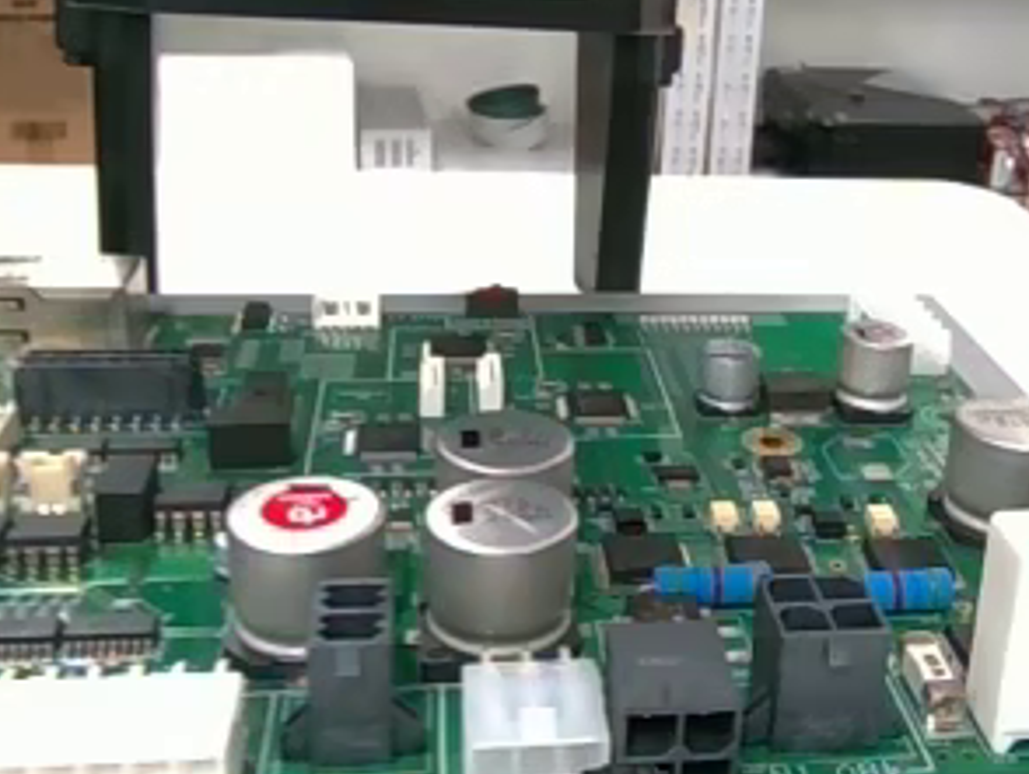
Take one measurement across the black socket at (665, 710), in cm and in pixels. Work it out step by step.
Physical size ≈ 1.4 cm
Edge pixels: (610, 710), (740, 710)
Size in pixels = 740 − 610 = 130 px
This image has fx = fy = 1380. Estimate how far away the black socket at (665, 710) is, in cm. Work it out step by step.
Depth = focal length × physical size / size in pixels = 1380 × 1.4 / 130 = 14.9 cm
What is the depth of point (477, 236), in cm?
78.8
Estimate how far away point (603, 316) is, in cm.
27.5
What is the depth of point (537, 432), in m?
0.190
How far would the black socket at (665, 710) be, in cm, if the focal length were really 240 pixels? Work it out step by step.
Depth = focal length × physical size / size in pixels = 240 × 1.4 / 130 = 2.6 cm
